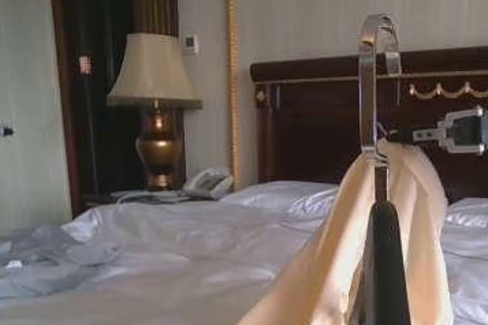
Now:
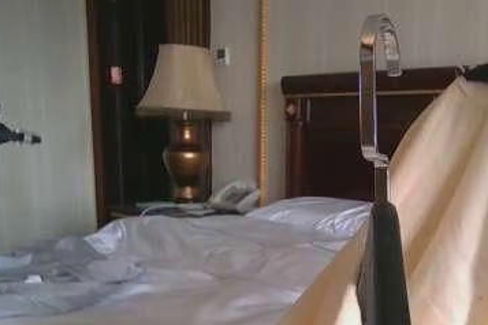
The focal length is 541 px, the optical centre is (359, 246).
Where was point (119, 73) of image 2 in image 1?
[87, 62]
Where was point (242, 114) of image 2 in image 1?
[213, 101]
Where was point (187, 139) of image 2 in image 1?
[159, 128]
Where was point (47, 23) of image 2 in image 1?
[12, 14]
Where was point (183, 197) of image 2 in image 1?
[158, 185]
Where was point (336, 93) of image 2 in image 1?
[306, 79]
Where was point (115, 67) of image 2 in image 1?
[83, 56]
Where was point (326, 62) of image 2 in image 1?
[293, 48]
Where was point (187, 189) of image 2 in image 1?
[162, 177]
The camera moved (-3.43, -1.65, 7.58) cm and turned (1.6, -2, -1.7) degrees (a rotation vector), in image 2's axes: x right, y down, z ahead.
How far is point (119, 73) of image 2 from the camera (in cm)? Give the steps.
Match in image 1: (87, 62)
Lens distortion: small
With the camera's turn undone = (87, 62) rotated by (-1.6, 2, 1.7) degrees = (118, 74)
Disparity in x = 118 - 119 = -1 px, too small to triangulate
Estimated depth ≈ 340.8 cm
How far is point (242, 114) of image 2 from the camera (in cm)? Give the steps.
Match in image 1: (213, 101)
Lens distortion: small
With the camera's turn undone = (213, 101) rotated by (-1.6, 2, 1.7) degrees = (238, 114)
Disparity in x = 238 - 242 = -4 px, too small to triangulate
Estimated depth ≈ 264.2 cm
